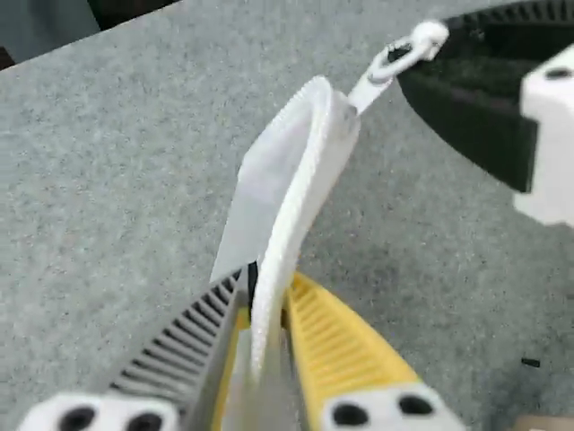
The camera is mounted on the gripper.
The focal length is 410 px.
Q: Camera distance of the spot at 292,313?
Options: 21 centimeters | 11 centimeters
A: 11 centimeters
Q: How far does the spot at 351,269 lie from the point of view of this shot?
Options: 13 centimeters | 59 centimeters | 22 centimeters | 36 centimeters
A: 36 centimeters
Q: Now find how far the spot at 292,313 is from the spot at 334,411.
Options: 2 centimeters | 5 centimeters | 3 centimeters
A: 3 centimeters
